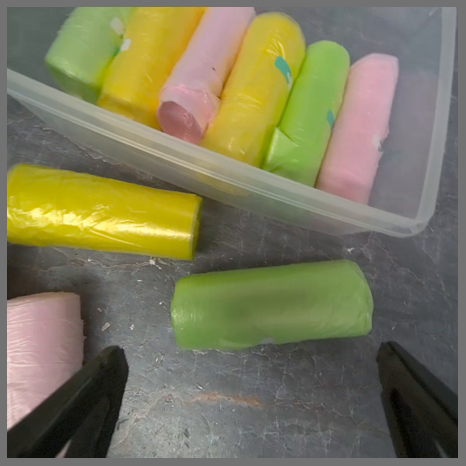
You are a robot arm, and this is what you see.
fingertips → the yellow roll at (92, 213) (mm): 141
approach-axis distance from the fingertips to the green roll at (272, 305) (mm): 75
